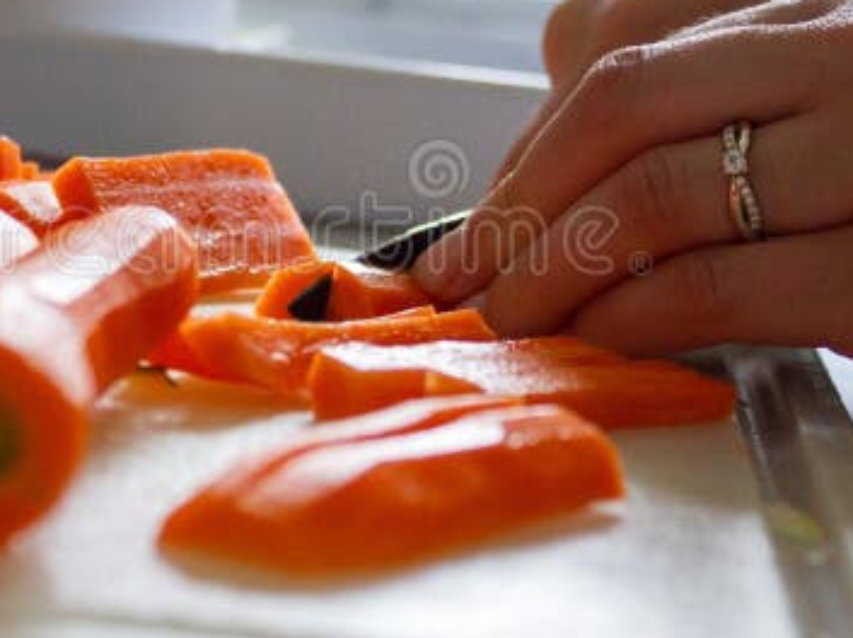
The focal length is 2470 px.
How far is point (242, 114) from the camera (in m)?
0.635
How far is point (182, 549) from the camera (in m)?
0.344
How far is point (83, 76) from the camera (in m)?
0.638
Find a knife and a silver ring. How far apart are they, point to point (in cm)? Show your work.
Knife: pixel (378, 259), depth ≈ 47.8 cm
Silver ring: pixel (740, 182), depth ≈ 42.5 cm
Gap in the image plane ≈ 6.2 cm
Depth gap = 47.8 − 42.5 = 5.3 cm
Total distance = √(gap in the image plane² + depth gap²) = √(6.2² + 5.3²) = 8.2 cm
